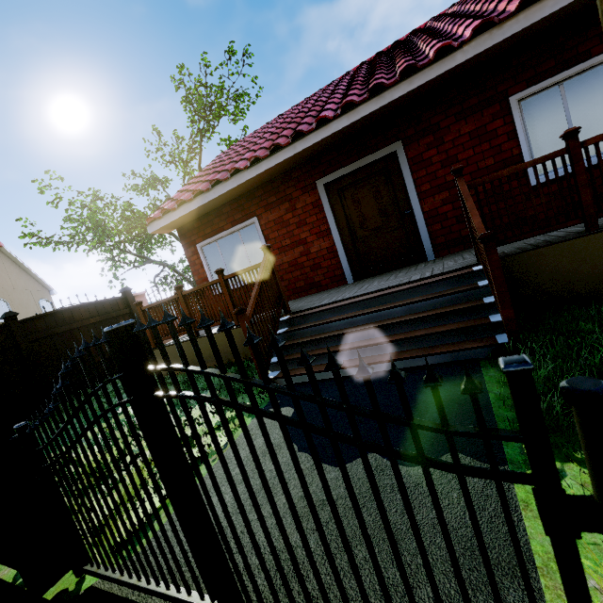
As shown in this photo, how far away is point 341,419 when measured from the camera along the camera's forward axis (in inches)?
108

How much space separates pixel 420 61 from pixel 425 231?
8.85 feet

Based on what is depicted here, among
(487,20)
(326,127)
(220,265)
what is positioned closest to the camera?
(487,20)

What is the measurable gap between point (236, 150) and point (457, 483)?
904cm

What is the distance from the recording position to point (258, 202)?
691cm

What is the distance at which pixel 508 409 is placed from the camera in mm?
2152

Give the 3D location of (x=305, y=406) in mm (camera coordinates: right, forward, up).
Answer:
(45, 3213, -1119)

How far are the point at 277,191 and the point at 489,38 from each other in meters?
4.18

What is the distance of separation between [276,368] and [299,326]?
72 cm

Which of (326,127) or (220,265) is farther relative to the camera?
(220,265)

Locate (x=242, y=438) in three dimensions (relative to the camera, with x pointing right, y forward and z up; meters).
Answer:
(-0.59, 3.03, -1.38)

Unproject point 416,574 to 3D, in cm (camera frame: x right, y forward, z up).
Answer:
(52, 136, -123)

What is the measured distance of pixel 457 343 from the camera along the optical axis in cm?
317

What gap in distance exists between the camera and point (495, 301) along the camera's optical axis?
10.1 ft

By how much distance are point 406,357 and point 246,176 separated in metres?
4.88

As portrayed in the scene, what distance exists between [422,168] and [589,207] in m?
2.78

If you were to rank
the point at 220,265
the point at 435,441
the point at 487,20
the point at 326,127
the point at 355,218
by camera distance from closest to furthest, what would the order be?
the point at 435,441
the point at 487,20
the point at 326,127
the point at 355,218
the point at 220,265

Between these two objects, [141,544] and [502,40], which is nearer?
[141,544]

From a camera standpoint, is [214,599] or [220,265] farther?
[220,265]

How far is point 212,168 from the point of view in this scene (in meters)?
8.38

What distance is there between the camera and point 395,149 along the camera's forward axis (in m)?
5.49

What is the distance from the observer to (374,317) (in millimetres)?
3943

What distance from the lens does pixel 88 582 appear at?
1.98 m
